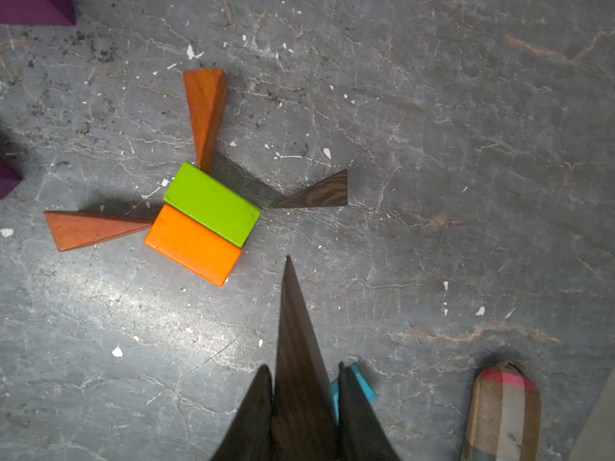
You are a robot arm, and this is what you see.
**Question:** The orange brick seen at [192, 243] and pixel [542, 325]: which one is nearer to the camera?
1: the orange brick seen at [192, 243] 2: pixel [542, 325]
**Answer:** 1: the orange brick seen at [192, 243]

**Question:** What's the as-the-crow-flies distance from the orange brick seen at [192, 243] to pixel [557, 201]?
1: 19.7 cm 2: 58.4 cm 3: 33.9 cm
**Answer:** 3: 33.9 cm

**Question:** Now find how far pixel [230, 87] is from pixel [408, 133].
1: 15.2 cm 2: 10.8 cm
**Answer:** 1: 15.2 cm

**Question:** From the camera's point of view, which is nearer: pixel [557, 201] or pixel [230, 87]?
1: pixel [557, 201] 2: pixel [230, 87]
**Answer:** 2: pixel [230, 87]

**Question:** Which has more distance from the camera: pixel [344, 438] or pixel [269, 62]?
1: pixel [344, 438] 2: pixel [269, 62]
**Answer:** 2: pixel [269, 62]

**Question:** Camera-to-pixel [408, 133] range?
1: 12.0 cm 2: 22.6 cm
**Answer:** 2: 22.6 cm

